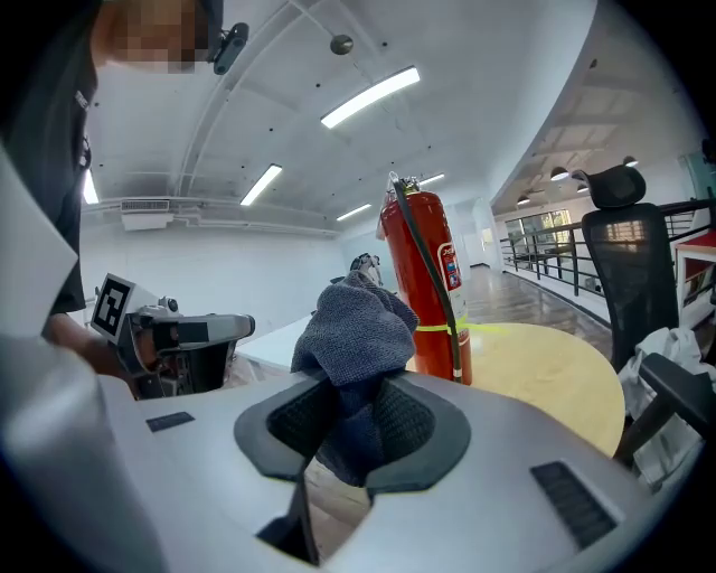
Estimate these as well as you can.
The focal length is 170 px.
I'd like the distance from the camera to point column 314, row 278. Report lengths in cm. 561.7 cm
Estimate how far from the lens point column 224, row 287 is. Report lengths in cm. 331.1 cm
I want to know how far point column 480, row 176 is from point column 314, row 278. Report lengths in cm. 598.5 cm
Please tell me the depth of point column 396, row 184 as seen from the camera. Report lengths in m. 0.260 m
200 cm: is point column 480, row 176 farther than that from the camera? yes
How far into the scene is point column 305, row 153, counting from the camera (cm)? 299.6 cm
